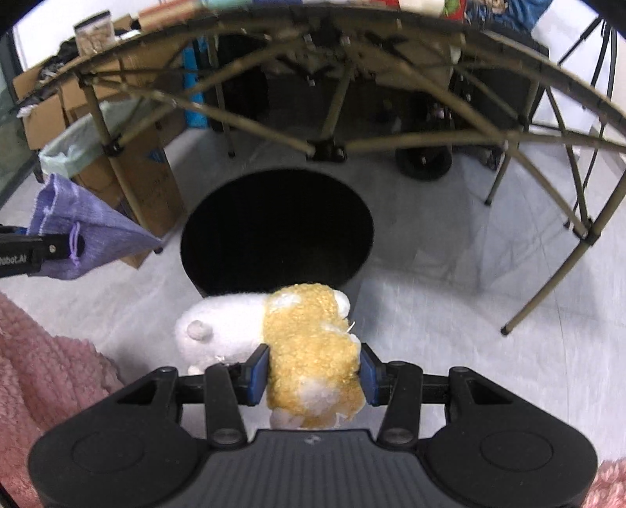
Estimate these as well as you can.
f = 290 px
[INFO] pixel 403,70 depth (from camera): 8.5 inches
[INFO] dist pixel 538,215 to pixel 343,238: 31.5 inches
[INFO] farther from viewpoint pixel 261,379 vs pixel 549,219: Pixel 549,219
[INFO] depth offset pixel 161,338 relative to pixel 343,238: 4.5 inches
[INFO] Euclidean pixel 549,219–pixel 403,70: 35.2 inches
[INFO] point-to-point distance pixel 161,338–pixel 270,118: 36.8 inches
[INFO] range to pixel 270,118: 40.7 inches
